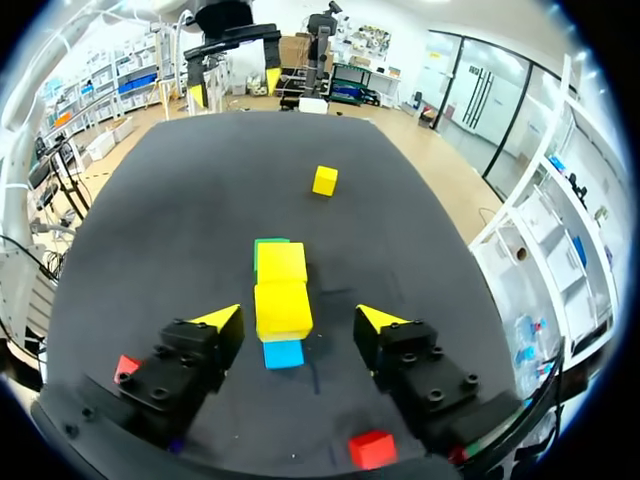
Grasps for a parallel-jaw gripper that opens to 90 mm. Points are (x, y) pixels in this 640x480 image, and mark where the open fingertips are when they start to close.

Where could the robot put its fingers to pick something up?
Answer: [[244, 301], [316, 300]]

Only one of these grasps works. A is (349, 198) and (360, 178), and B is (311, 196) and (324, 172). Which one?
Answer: B

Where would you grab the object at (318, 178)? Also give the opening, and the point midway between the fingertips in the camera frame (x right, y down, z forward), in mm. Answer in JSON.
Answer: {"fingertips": [[308, 181], [340, 189]], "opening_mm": 51, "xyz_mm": [27, -73, 318]}

